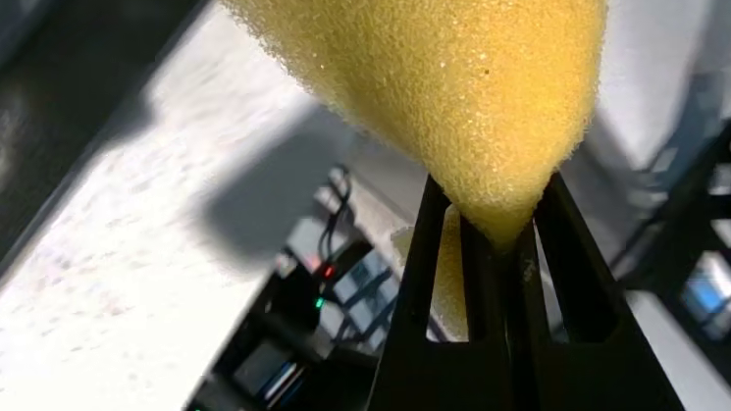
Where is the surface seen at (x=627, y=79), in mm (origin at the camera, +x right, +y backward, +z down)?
(197, -455, -95)

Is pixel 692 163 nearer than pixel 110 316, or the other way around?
pixel 110 316

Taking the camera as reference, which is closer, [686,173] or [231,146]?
[231,146]

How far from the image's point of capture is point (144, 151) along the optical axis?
289mm

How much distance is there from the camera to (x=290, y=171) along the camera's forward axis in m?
0.337

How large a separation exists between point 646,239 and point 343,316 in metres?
0.549

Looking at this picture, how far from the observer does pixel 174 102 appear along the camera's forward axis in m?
0.291

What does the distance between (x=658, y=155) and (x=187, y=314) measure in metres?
0.374

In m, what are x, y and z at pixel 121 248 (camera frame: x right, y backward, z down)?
(-0.105, -0.292, 0.018)

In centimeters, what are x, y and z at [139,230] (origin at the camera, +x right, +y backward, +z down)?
(-9.9, -29.5, 1.0)

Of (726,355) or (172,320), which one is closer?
(172,320)

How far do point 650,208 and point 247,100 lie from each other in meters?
0.332

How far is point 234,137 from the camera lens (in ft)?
1.026

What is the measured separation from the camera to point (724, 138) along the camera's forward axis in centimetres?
47.0

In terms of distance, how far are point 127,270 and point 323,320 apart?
635 mm

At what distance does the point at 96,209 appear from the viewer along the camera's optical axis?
11.11 inches

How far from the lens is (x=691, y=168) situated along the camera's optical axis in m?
0.471

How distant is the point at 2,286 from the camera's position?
265 millimetres

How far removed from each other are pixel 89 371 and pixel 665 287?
361mm

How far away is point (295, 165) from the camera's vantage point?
338mm

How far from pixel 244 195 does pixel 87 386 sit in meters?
0.107
